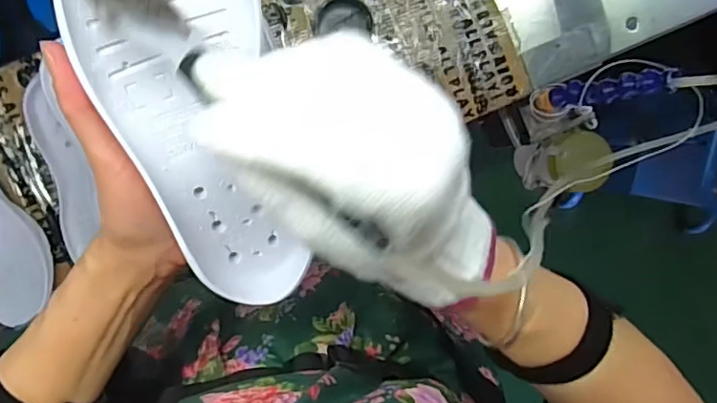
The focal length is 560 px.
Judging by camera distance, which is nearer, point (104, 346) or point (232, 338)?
point (104, 346)

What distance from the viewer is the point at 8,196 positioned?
1.857ft

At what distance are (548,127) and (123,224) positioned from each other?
1.864ft

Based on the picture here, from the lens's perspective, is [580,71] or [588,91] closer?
[588,91]

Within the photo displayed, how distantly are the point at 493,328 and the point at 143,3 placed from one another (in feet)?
0.760

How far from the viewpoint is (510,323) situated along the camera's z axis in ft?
0.974

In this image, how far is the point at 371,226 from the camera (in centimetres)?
21.7

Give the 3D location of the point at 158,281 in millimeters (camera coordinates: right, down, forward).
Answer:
(-116, 46, 317)

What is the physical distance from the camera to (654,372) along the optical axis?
34.2cm

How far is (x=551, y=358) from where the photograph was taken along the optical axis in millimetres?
321

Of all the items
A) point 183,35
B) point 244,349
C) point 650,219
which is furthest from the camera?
point 650,219

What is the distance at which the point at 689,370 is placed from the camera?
5.572 ft

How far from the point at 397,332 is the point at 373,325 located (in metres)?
0.018

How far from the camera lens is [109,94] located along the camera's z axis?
252 mm

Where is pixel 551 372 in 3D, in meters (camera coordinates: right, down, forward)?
(0.109, 0.097, 0.322)

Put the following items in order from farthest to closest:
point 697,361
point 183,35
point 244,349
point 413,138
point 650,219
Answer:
point 697,361, point 650,219, point 244,349, point 183,35, point 413,138

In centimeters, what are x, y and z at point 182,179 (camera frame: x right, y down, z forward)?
(-9.1, -1.2, 28.3)

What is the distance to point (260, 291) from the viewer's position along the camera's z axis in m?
0.306

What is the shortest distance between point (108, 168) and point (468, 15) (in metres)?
0.466

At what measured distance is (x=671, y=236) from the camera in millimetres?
1449

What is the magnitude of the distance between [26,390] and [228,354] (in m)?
0.130

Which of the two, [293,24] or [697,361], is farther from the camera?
[697,361]

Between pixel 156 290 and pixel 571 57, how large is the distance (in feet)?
1.718
